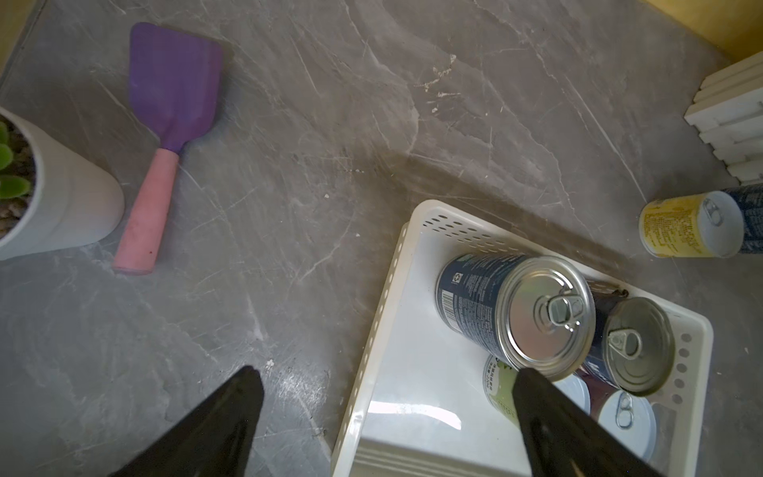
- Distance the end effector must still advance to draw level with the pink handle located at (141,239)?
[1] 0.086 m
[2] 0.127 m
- 2
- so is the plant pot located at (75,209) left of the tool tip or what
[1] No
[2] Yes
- 2
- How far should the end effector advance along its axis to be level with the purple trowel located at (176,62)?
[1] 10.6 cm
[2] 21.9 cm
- 2
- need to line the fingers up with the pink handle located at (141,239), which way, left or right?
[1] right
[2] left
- 2
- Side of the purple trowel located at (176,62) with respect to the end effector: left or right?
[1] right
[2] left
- 2
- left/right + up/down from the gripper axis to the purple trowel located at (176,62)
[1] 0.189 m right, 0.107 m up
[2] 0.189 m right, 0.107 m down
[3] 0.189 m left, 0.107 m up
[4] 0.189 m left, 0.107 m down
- 3
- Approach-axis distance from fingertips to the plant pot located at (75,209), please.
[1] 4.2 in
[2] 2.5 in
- 1
